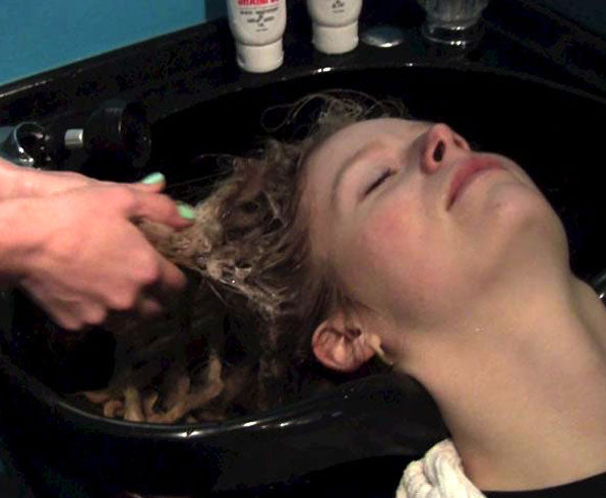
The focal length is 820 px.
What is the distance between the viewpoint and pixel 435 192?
0.76m

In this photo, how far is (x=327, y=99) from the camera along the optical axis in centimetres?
103

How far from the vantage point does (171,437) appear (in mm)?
624

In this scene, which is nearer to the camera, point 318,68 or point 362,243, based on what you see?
point 362,243

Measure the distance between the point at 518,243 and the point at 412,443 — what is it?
203 mm

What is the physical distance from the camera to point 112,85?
3.31 ft

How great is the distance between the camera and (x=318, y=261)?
2.81ft

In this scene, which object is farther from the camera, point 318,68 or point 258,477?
point 318,68

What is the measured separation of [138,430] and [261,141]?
498mm

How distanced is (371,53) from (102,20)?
34cm

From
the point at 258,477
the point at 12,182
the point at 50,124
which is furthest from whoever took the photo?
the point at 50,124

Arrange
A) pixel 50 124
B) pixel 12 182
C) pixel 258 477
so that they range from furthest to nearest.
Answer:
pixel 50 124 → pixel 12 182 → pixel 258 477

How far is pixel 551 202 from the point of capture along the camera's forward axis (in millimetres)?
980

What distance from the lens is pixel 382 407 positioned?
649 mm

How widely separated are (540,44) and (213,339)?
55cm

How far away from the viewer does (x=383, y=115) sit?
1048 mm

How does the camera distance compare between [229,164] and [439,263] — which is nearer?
[439,263]

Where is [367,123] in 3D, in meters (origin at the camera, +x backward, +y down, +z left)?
(-0.90, -0.14, -0.07)

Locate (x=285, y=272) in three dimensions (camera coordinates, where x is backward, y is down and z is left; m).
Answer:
(-0.89, 0.03, 0.02)

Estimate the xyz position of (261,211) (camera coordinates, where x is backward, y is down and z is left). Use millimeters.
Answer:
(-940, -42, 47)

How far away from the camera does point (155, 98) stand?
987 millimetres

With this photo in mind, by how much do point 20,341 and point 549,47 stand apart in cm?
71
